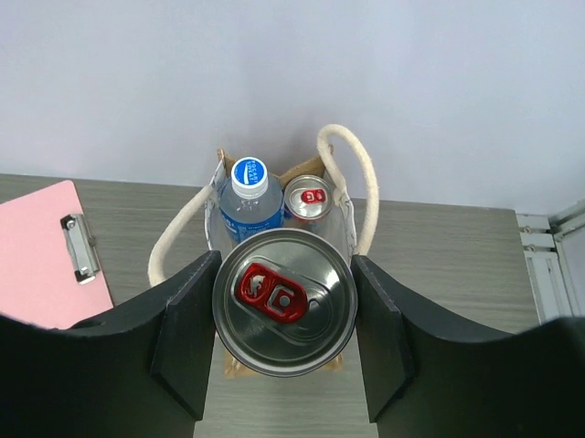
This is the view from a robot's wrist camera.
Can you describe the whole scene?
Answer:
A gripper with two black fingers holds a can over an open bag with white rope-like handles, which already has a bottle and a can inside. The bag stands on a grey wood-look table against a plain pale wall. A pink clipboard with a metal clip lies to the left, and part of a white object is visible at the right edge.
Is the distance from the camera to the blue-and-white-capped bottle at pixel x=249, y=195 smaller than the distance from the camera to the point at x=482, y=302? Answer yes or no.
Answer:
yes
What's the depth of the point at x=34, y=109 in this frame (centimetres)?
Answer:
Close to 37.8 cm.
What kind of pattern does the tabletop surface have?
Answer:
It has a grey wood-grain pattern with fine streaks running across it.
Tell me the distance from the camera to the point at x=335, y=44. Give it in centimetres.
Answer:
It's 29.1 cm away.
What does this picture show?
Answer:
A black gripper is holding a silver-topped can with a red tab above a bag that contains a bottle and another can.
